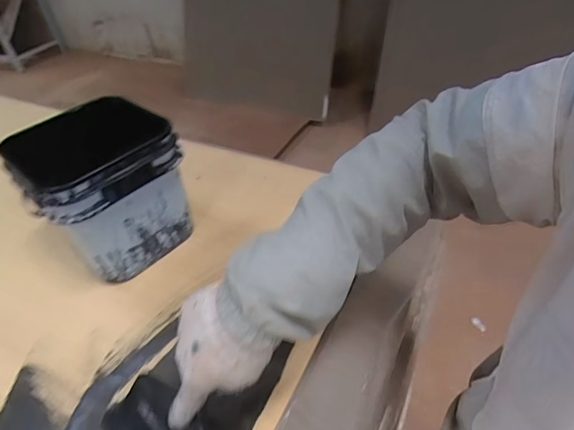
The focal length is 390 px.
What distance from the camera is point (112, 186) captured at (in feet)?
1.660

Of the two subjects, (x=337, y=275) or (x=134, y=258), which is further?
(x=134, y=258)

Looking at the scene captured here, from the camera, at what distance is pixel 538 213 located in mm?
321

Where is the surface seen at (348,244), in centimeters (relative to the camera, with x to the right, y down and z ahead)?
(5.6, 2.7, 35.9)

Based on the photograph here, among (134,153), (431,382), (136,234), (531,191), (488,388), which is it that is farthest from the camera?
(431,382)

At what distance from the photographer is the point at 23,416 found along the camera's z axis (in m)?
0.468

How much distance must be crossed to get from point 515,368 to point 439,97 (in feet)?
0.815

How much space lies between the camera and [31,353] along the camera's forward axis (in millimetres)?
526

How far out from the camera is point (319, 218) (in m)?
0.354

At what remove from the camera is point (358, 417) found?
45.5cm

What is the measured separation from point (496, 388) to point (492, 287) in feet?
4.334

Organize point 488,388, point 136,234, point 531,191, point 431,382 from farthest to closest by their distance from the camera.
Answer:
point 431,382 → point 136,234 → point 488,388 → point 531,191

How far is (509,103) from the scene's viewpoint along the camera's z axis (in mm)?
313

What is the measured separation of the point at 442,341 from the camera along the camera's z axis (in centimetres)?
152.0

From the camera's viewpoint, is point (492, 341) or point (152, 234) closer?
point (152, 234)

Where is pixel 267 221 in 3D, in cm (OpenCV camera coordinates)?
(-3.5, 1.1, 69.2)

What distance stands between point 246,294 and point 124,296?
0.329 meters

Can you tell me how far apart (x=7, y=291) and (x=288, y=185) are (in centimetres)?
49.9

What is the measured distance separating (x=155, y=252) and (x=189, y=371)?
30.9 cm

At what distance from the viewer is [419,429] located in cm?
128.8

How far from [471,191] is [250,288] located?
0.210 metres

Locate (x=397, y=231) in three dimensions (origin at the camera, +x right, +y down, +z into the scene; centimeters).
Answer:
(10.6, 1.5, 38.1)

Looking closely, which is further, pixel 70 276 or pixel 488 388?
pixel 70 276
